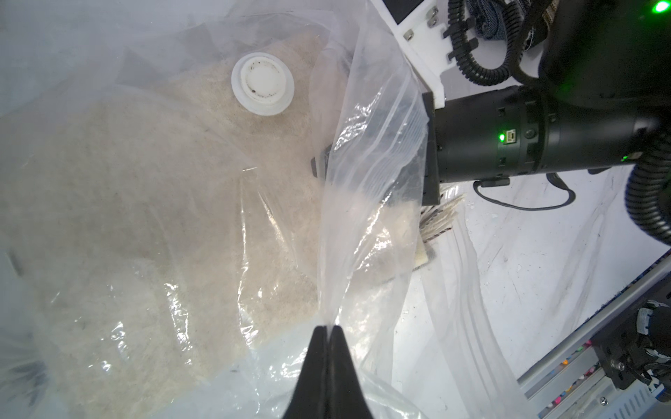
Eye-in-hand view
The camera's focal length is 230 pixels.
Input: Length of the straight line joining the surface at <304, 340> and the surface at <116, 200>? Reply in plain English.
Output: Measured point to point, the surface at <304, 340> and the surface at <116, 200> are 24.2 cm apart.
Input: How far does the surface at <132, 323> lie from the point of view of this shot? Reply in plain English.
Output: The photo places the surface at <132, 323> at a depth of 23.2 cm.
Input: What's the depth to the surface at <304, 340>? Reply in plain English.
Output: From the lens, the surface at <304, 340> is about 25.9 cm away.
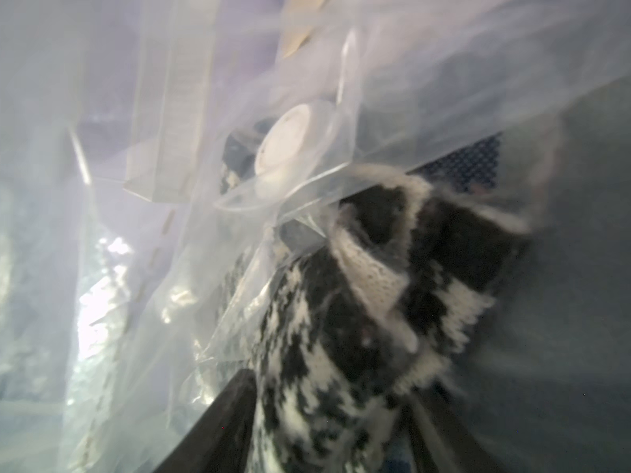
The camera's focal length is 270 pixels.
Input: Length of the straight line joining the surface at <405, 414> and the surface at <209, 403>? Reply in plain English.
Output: Measured point to point, the surface at <405, 414> and the surface at <209, 403> are 32.4 cm apart.
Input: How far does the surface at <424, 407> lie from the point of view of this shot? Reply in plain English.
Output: The photo places the surface at <424, 407> at a depth of 7.3 cm.
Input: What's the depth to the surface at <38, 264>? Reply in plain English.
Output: From the lens, the surface at <38, 264> is about 48.6 cm away.
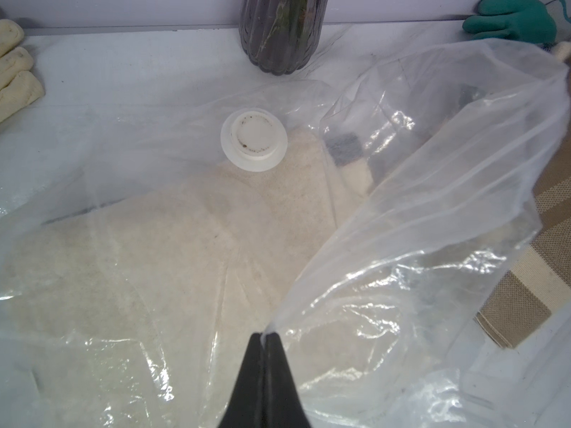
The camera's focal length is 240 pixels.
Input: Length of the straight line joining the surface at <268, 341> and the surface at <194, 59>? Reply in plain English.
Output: Measured point to point, the surface at <268, 341> and the surface at <194, 59> are 33.4 cm apart.
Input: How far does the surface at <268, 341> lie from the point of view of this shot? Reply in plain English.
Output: The photo places the surface at <268, 341> at a depth of 8.7 cm.
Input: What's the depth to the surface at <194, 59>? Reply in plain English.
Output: From the lens, the surface at <194, 59> is about 30.0 cm away.
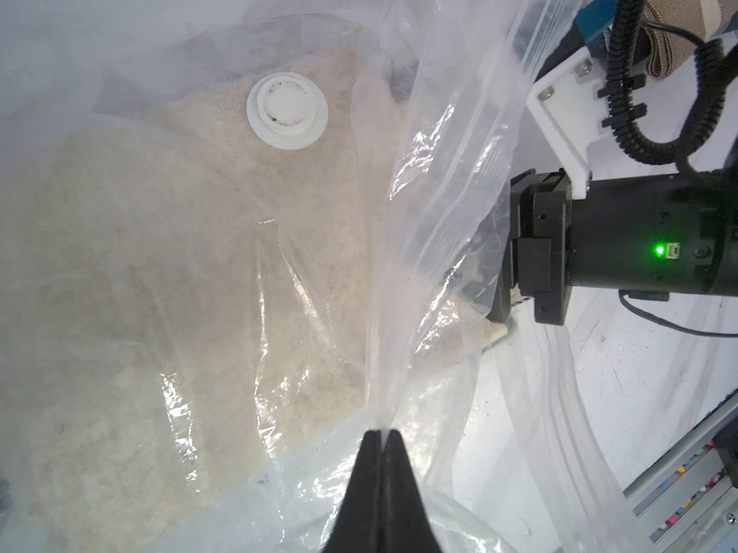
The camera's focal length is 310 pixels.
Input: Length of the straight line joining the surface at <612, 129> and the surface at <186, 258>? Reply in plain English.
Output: Measured point to point, the surface at <612, 129> and the surface at <186, 258> are 30.5 cm apart.
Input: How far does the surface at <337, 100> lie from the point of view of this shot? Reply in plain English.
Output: The photo places the surface at <337, 100> at a depth of 29.9 cm.
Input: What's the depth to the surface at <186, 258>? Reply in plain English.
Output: From the lens, the surface at <186, 258> is about 26.4 cm away.
